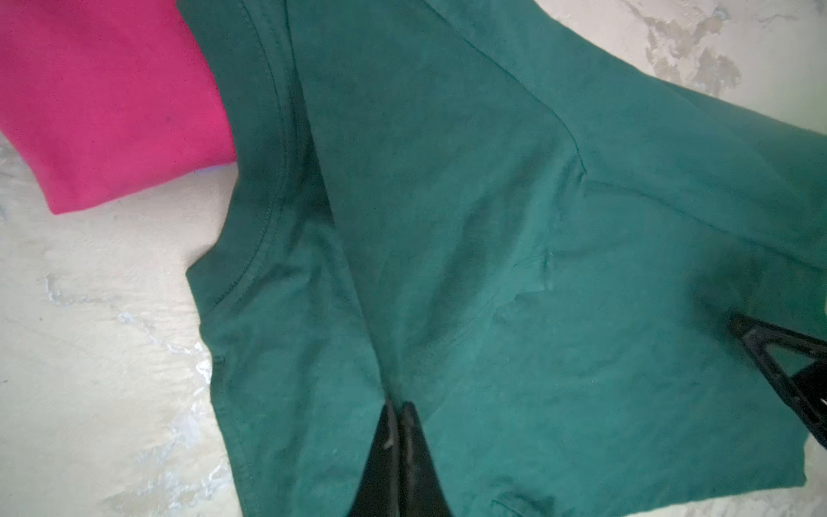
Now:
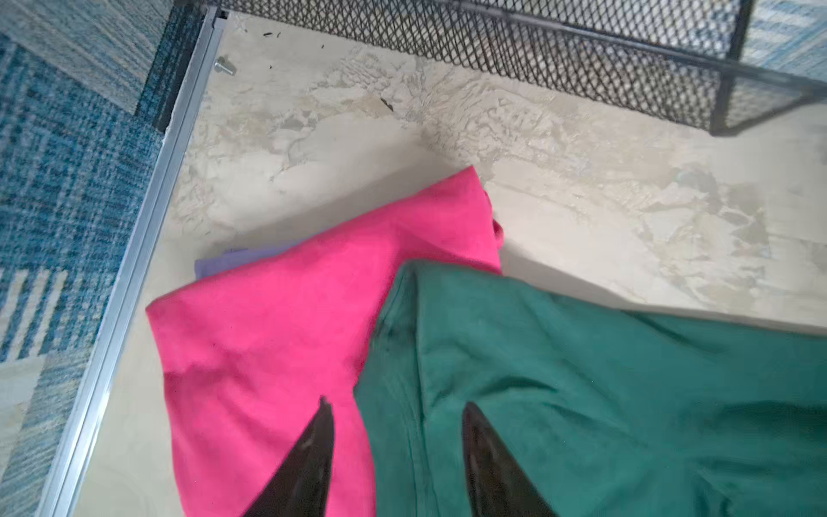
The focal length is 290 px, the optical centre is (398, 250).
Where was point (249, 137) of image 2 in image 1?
out of view
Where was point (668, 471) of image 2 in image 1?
[551, 111]
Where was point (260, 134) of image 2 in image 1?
out of view
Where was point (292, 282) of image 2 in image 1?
out of view
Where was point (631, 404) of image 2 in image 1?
[528, 43]
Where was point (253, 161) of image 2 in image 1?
out of view
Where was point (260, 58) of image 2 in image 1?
out of view
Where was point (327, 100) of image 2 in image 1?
out of view
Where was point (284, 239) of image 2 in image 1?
out of view
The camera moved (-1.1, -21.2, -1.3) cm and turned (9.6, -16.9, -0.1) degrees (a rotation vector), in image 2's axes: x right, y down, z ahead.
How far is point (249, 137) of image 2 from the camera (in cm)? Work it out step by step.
In image 1: out of view, so can't triangulate
Depth ≈ 25.0 cm
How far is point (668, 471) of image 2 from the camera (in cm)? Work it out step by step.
In image 1: (551, 111)
Lens distortion: small, but non-square pixels can throw off triangulation
Depth ≈ 20.6 cm
